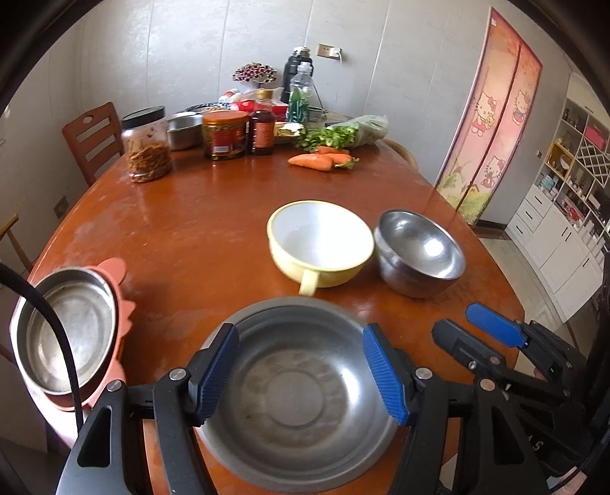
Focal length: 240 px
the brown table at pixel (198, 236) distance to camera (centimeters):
28
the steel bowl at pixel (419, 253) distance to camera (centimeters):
27
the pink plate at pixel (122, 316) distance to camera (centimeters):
15
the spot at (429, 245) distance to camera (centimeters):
27
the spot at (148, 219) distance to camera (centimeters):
29
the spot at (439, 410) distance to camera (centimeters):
5
